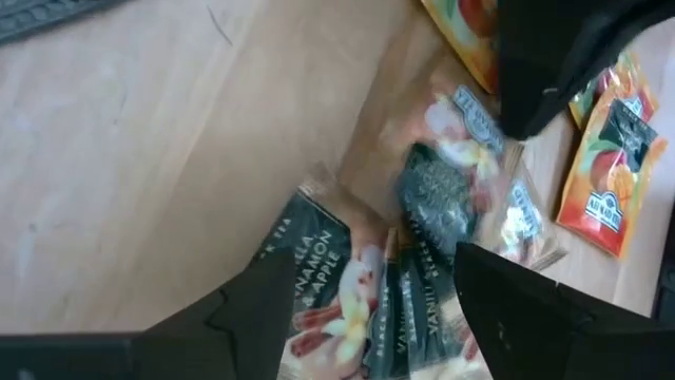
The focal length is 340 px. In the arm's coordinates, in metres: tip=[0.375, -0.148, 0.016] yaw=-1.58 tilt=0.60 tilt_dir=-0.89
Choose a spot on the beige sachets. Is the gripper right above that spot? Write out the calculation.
Beige sachets: pixel (422, 253)
Spot straight below the gripper: (350, 248)
Offset right in the picture ≈ 0.028 m
Offset up in the picture ≈ -0.003 m
Picture right, in the arm's axes = (cos(yaw), sin(yaw)) = (cos(-1.58), sin(-1.58)) = (-0.009, -1.000)
Picture up, in the arm's axes = (-sin(yaw), cos(yaw)) = (1.000, -0.009)
Move = offset right × picture right + offset up × picture up = 0.028 × (-0.009, -1.000) + (-0.003) × (1.000, -0.009) = (-0.003, -0.028) m
Target = tip + move = (0.375, -0.148) + (-0.003, -0.028) = (0.372, -0.176) m
Length of the move = √((-0.003)² + (-0.028)²) = 0.028 m
Lined up (within 0.02 m)? 0.028 ≥ 0.02, so no
